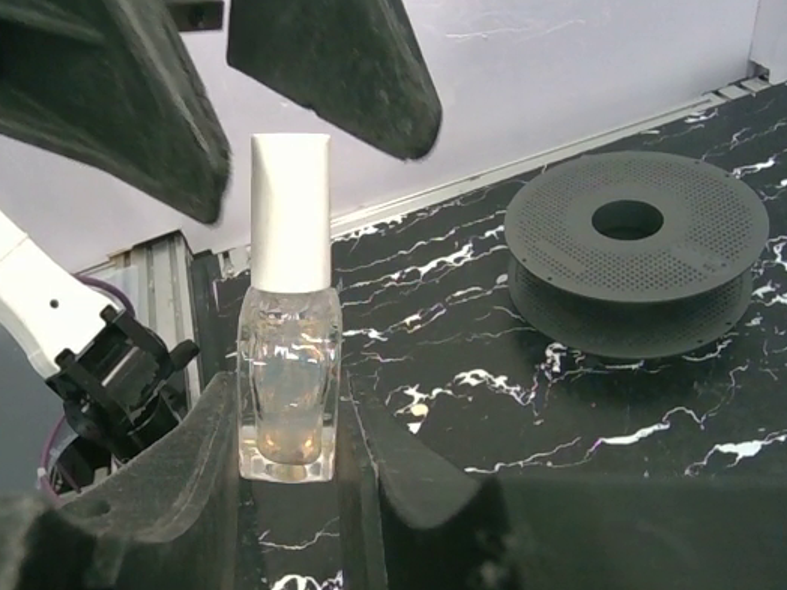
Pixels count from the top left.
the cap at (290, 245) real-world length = 3.0 centimetres.
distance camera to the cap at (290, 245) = 12.3 centimetres.
